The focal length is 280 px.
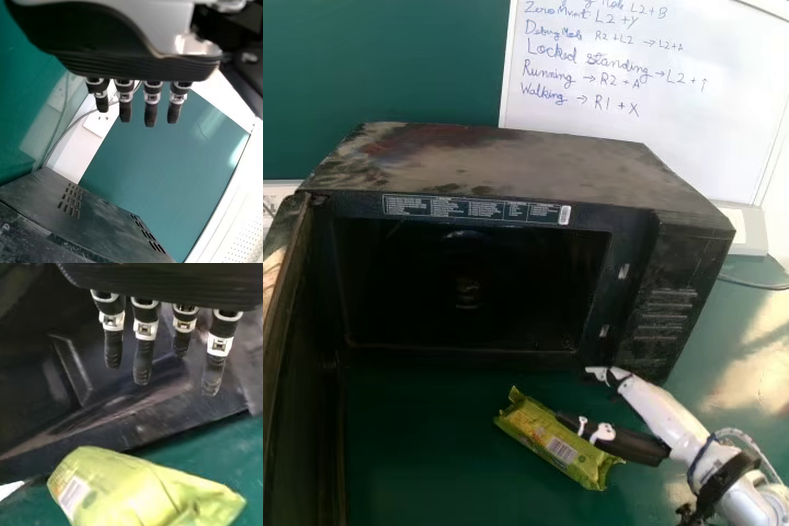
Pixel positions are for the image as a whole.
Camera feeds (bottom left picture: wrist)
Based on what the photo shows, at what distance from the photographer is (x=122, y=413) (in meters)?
0.274

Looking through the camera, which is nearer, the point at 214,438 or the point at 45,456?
the point at 214,438

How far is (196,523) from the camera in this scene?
3.79 inches

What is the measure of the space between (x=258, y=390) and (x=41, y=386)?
1.369 feet

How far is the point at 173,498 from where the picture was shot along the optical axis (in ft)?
0.319

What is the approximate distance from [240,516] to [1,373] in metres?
0.426

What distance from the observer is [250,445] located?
18.9 centimetres

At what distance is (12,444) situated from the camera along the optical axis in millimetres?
407

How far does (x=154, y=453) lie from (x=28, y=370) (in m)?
0.331

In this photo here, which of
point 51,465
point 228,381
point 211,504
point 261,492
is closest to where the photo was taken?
point 211,504

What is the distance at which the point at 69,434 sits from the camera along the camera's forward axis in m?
0.301

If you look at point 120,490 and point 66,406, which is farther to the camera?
point 66,406

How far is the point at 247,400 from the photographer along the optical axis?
19.8 centimetres

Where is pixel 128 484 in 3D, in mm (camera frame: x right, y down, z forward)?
(-2, 33, 100)

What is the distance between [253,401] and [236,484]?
74 mm

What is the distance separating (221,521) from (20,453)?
29.4 cm

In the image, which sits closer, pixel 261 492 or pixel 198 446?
pixel 261 492

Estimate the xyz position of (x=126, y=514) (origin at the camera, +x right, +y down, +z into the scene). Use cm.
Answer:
(-0.2, 4.1, 9.1)

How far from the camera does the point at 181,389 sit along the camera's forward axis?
0.247 m

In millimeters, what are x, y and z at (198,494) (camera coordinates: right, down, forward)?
(24, 37, 96)

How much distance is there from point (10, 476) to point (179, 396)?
0.256m

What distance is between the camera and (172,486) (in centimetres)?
9.9

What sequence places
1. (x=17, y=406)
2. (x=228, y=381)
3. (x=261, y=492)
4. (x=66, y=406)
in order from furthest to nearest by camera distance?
(x=66, y=406)
(x=17, y=406)
(x=228, y=381)
(x=261, y=492)
